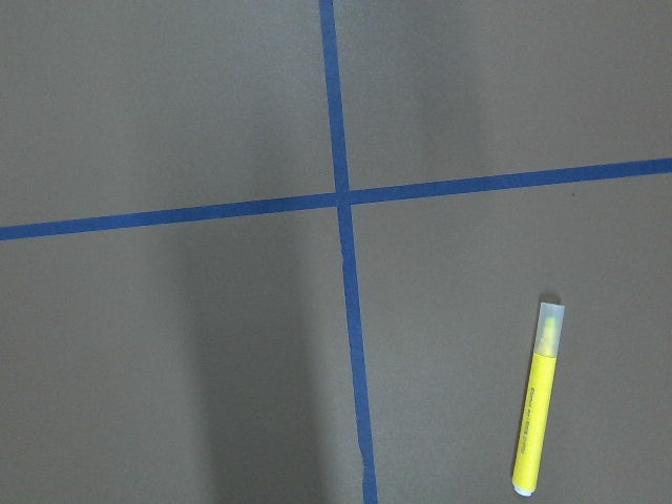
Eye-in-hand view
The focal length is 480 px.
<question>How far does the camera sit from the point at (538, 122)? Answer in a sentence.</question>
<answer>From where the picture was taken, the point at (538, 122) is about 33.8 cm away.</answer>
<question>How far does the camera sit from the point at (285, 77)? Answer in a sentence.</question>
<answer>From where the picture was taken, the point at (285, 77) is about 34.9 cm away.</answer>
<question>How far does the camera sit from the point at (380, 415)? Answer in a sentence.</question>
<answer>From where the picture was taken, the point at (380, 415) is about 35.3 cm away.</answer>
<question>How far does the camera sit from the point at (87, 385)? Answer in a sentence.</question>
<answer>From where the picture was taken, the point at (87, 385) is about 36.9 cm away.</answer>
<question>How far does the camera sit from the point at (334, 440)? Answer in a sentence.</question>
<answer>From where the picture was taken, the point at (334, 440) is about 35.6 cm away.</answer>
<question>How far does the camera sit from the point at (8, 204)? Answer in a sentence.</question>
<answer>From where the picture was taken, the point at (8, 204) is about 36.7 cm away.</answer>
